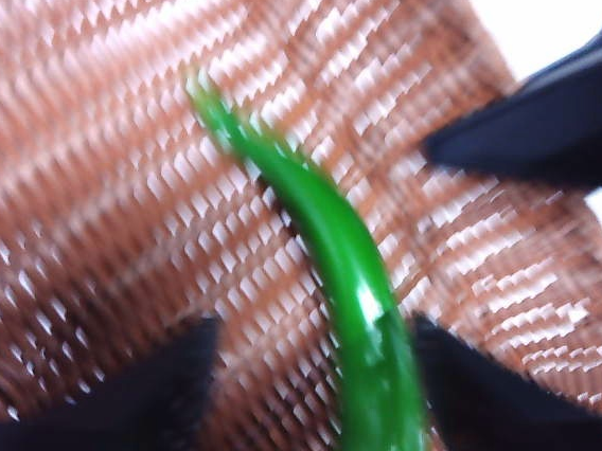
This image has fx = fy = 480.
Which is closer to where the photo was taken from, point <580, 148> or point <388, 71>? point <580, 148>
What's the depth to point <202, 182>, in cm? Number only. 15.0
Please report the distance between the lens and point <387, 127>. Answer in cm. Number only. 17.6
